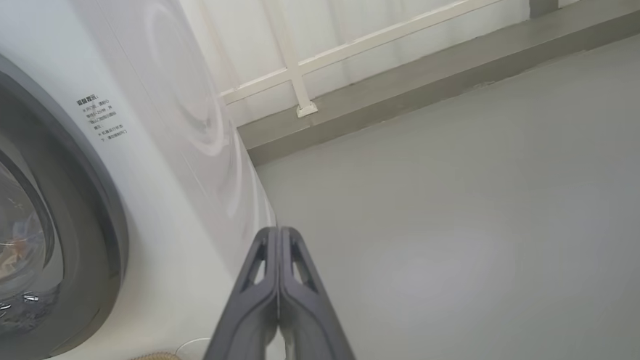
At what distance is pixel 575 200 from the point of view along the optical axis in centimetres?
73.9

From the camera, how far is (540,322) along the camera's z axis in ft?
1.810

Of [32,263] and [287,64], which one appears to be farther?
[287,64]

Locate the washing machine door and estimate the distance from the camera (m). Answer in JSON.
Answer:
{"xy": [95, 202], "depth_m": 0.344}

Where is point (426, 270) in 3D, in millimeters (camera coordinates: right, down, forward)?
(193, 170, 691)

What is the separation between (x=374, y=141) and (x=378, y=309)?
65.2cm

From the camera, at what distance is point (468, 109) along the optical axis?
1165 millimetres

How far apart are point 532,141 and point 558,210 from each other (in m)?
0.259

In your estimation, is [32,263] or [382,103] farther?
[382,103]

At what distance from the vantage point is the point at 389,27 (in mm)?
1338

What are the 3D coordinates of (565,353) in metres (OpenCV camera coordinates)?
(0.328, 0.235, 0.505)

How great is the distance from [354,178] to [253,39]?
2.121ft

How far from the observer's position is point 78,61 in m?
0.307

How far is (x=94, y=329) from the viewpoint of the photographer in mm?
419

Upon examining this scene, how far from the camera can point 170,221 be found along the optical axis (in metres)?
0.400

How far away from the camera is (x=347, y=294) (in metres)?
0.689

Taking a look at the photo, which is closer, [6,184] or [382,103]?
[6,184]

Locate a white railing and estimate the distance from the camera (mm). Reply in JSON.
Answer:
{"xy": [389, 33], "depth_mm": 1311}

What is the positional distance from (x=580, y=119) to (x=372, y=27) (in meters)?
0.702
